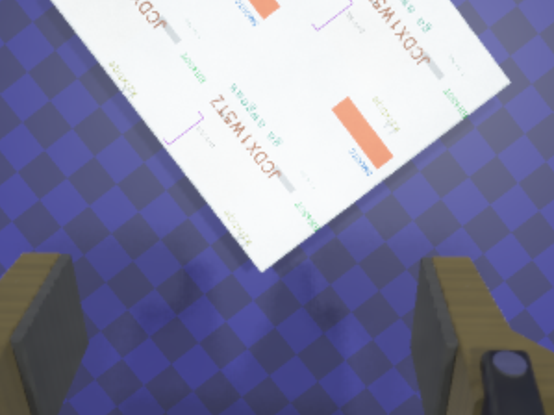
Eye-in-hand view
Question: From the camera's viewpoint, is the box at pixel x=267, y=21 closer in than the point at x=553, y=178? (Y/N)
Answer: Y.

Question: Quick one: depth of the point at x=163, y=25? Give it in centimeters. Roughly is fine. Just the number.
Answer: 19

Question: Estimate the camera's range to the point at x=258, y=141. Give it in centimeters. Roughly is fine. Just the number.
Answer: 19

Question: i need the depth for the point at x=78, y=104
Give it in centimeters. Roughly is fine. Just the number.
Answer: 23

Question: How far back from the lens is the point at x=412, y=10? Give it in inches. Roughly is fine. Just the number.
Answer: 7

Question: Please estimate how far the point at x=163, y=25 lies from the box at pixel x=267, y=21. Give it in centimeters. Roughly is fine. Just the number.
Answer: 3

